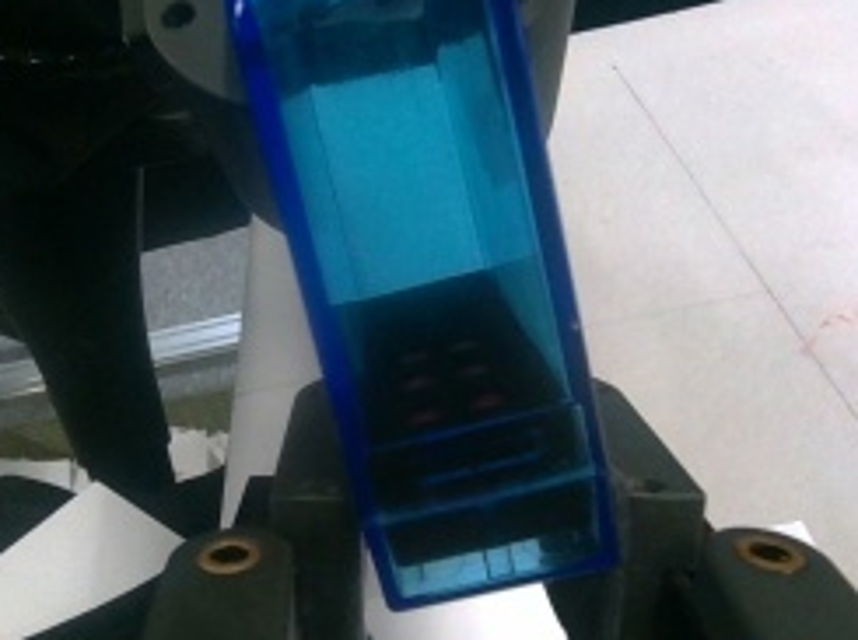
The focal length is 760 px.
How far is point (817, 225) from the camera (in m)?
0.287
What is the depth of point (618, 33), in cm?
42.2
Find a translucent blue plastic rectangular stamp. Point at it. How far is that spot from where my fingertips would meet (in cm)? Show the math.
Where the fingertips would meet: pixel (444, 435), depth ≈ 11.2 cm
Translucent blue plastic rectangular stamp: pixel (383, 50), depth ≈ 7.5 cm
Forward = object depth - fingertip depth = 7.5 - 11.2 = -3.7 cm
Right of the fingertips ≈ -0.9 cm
Down from the fingertips ≈ -4.0 cm
Straight-line distance = √(forward² + right² + down²) = √((-3.7)² + (-0.9)² + (-4.0)²) = 5.5 cm
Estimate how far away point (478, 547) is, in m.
0.077
